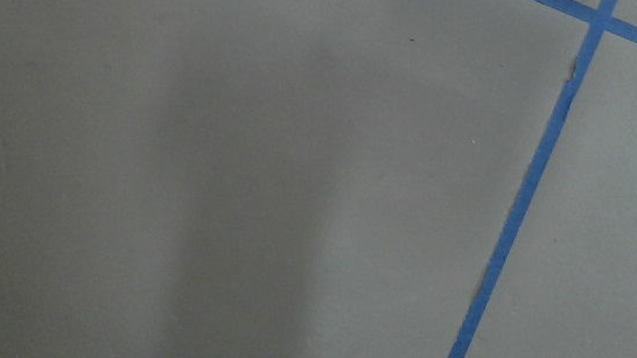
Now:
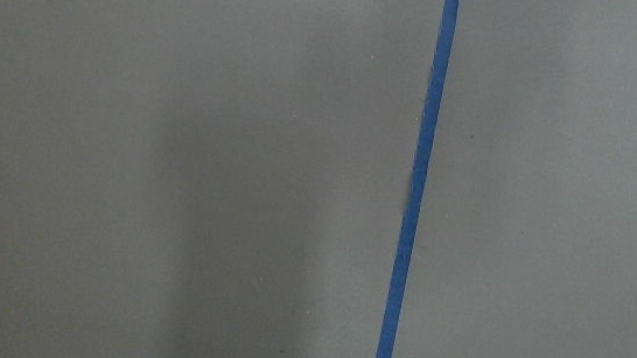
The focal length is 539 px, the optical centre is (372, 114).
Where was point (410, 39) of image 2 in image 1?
[514, 131]
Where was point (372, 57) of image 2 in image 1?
[473, 141]
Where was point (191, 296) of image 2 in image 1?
[244, 340]
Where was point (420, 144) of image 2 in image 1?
[502, 237]
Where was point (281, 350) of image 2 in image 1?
out of view
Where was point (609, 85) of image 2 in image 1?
out of view
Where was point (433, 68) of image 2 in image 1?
[531, 165]
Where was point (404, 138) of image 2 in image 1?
[487, 228]
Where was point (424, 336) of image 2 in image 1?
out of view
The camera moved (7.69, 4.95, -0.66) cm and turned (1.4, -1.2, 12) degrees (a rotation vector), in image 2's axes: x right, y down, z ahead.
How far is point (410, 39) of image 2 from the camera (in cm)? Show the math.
Same point in image 1: (514, 131)
Lens distortion: small
With the camera's turn undone = (514, 131) rotated by (-1.4, 1.2, -12) degrees = (528, 113)
Parallax in x = 528 - 410 = 118 px
Pixels from centre = 528 - 372 = 156 px
Depth = (focal length * move right - pixels from centre * move ahead) / parallax = (539 * 7.69 - 156 * (-0.66)) / 118 = (4144.91 - (-102.96)) / 118 = 4247.87 / 118 = 36.0 cm
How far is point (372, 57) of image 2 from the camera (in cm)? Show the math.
Same point in image 1: (473, 141)
Lens distortion: small
With the camera's turn undone = (473, 141) rotated by (-1.4, 1.2, -12) degrees = (490, 131)
Parallax in x = 490 - 372 = 118 px
Pixels from centre = 490 - 372 = 118 px
Depth = (focal length * move right - pixels from centre * move ahead) / parallax = (539 * 7.69 - 118 * (-0.66)) / 118 = (4144.91 - (-77.88)) / 118 = 4222.79 / 118 = 35.8 cm
